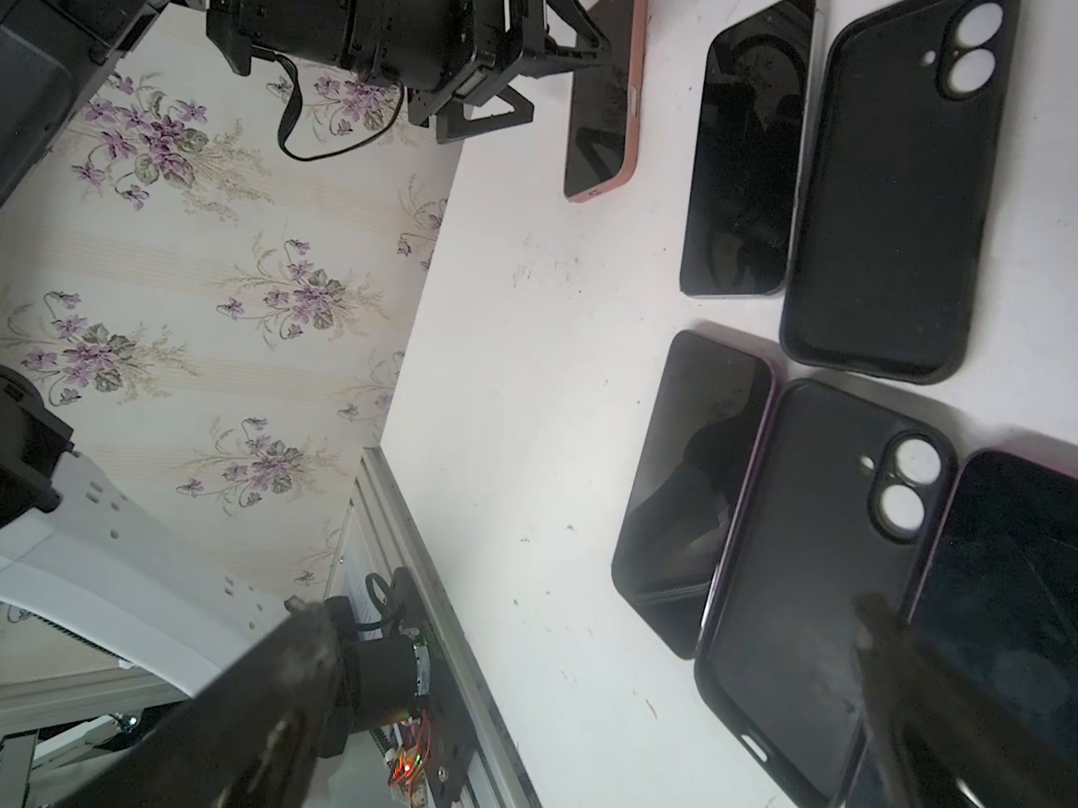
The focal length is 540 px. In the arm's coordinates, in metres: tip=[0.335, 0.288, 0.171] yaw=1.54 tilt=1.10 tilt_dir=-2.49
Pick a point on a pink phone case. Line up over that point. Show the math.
Pink phone case: at (638, 23)
Spot straight below the gripper: (932, 571)
Offset right in the picture ≈ -0.133 m
Offset up in the picture ≈ 0.326 m
Picture right, in the arm's axes = (cos(yaw), sin(yaw)) = (cos(1.54), sin(1.54)) = (0.031, 1.000)
Picture up, in the arm's axes = (-sin(yaw), cos(yaw)) = (-1.000, 0.031)
Move = offset right · picture right + offset up · picture up = -0.133 · (0.031, 1.000) + 0.326 · (-1.000, 0.031) = (-0.330, -0.123) m
New position = tip + move = (0.335, 0.288) + (-0.330, -0.123) = (0.005, 0.165) m
Length of the move = √((-0.330)² + (-0.123)²) = 0.352 m
Lined up already (within 0.02 m)? 0.352 ≥ 0.02, so no
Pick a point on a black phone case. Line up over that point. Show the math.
Black phone case: at (898, 182)
Spot straight below the gripper: (932, 571)
Offset right in the picture ≈ 0.010 m (measured in the arm's xy plane; from this camera angle, the point appears left of the landing spot)
Offset up in the picture ≈ 0.142 m
Picture right, in the arm's axes = (cos(yaw), sin(yaw)) = (cos(1.54), sin(1.54)) = (0.031, 1.000)
Picture up, in the arm's axes = (-sin(yaw), cos(yaw)) = (-1.000, 0.031)
Move = offset right · picture right + offset up · picture up = 0.010 · (0.031, 1.000) + 0.142 · (-1.000, 0.031) = (-0.142, 0.014) m
New position = tip + move = (0.335, 0.288) + (-0.142, 0.014) = (0.193, 0.302) m
Length of the move = √((-0.142)² + 0.014²) = 0.143 m
Lined up already (within 0.02 m)? 0.143 ≥ 0.02, so no
